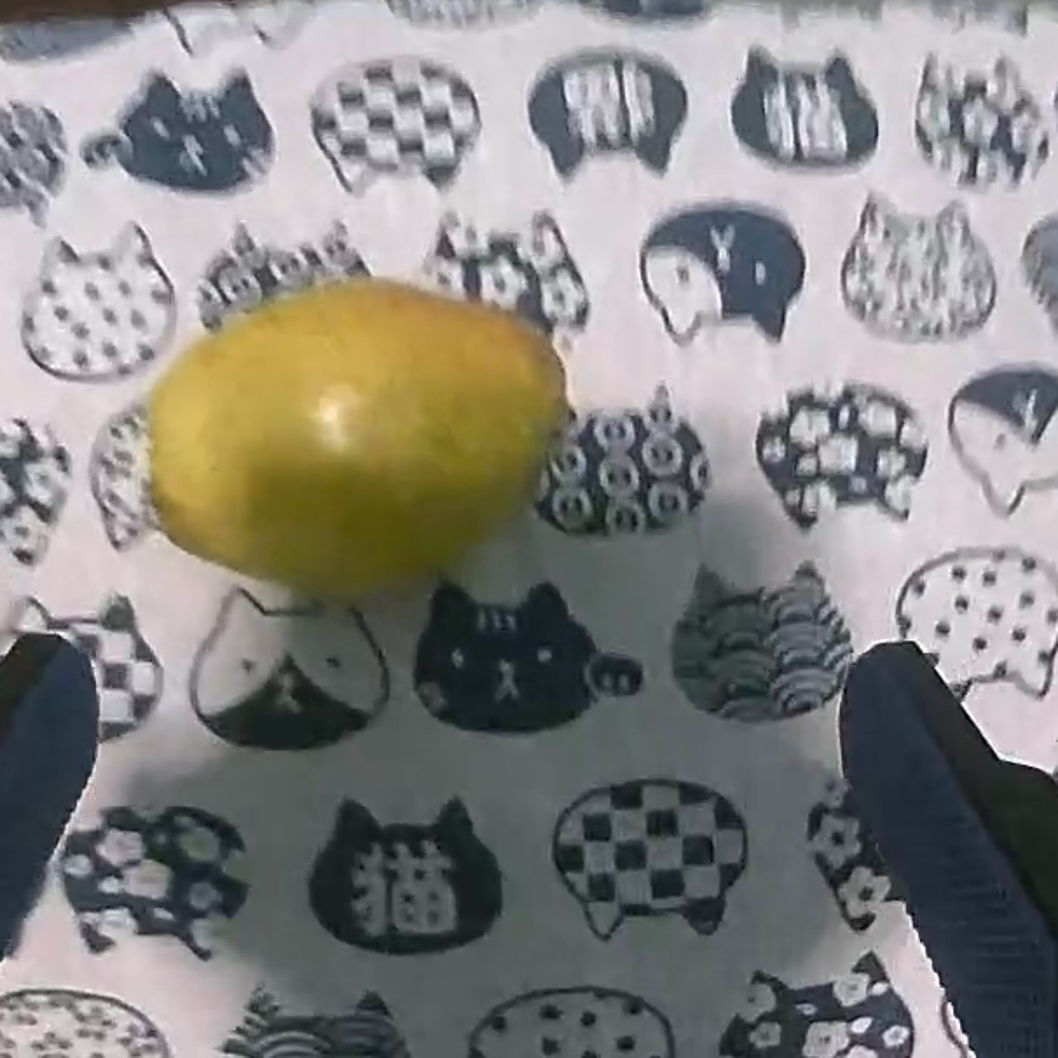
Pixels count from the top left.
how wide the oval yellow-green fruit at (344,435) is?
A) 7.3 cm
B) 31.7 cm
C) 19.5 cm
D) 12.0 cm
A
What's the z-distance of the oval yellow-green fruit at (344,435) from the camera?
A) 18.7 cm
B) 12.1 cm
A
